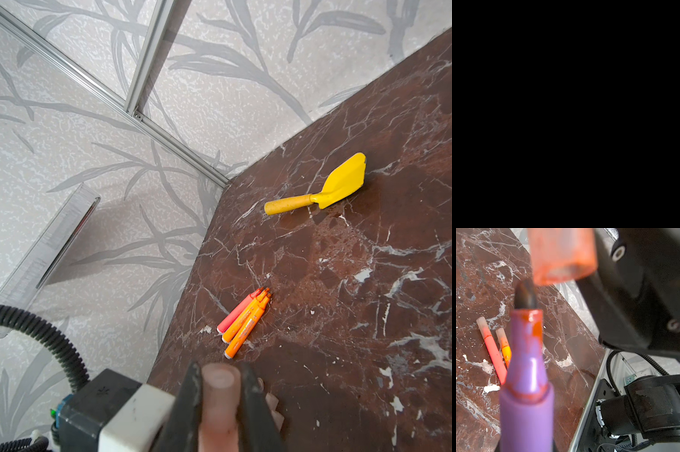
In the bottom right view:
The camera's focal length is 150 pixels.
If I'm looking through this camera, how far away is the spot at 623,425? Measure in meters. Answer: Approximately 0.302 meters
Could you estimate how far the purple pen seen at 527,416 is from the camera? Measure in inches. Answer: Approximately 1.8 inches
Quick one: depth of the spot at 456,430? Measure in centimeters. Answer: Approximately 14.4 centimeters
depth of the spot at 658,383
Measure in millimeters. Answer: Approximately 276 millimeters
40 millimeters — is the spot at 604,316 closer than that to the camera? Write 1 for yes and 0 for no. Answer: 0
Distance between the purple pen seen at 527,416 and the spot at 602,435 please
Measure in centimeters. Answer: Approximately 31.4 centimeters
